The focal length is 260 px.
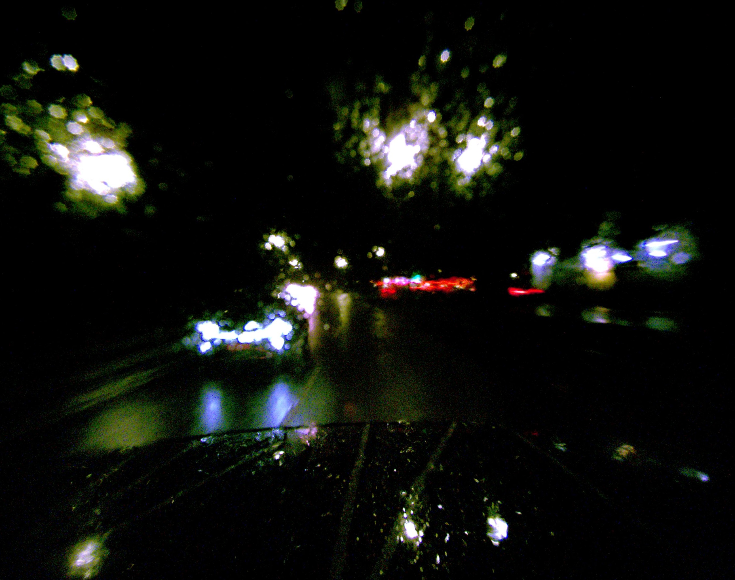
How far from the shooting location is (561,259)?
35.4 metres

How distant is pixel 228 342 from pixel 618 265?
38.5 metres

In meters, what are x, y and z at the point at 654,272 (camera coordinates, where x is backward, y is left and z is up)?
(-25.33, -28.04, 1.99)

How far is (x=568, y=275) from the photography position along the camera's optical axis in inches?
1357

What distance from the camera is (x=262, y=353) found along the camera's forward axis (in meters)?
5.28

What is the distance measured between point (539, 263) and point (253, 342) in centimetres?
4149

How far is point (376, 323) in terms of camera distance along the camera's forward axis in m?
12.2

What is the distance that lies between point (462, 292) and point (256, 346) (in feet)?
119

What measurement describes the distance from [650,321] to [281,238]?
31710mm

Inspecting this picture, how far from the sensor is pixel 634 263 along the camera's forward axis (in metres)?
27.1

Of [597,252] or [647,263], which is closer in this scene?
[647,263]

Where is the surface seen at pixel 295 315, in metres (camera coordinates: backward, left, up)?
(-6.70, 1.90, -0.58)

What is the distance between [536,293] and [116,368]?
20097 mm

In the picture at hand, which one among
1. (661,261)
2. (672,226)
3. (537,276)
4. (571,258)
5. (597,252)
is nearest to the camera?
(672,226)

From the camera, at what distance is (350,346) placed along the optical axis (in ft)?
25.4

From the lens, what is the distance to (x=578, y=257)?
108 feet

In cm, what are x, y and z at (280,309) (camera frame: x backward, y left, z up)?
(-735, 251, -49)

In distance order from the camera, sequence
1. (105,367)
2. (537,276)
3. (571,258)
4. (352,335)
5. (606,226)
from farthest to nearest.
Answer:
(537,276) > (571,258) > (606,226) > (352,335) > (105,367)

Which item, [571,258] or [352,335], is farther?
[571,258]

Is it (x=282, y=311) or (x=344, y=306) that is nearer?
(x=282, y=311)

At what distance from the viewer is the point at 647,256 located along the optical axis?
25856 millimetres

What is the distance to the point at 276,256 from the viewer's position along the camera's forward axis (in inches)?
1253

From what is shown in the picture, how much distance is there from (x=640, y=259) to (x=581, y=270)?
20.6 ft
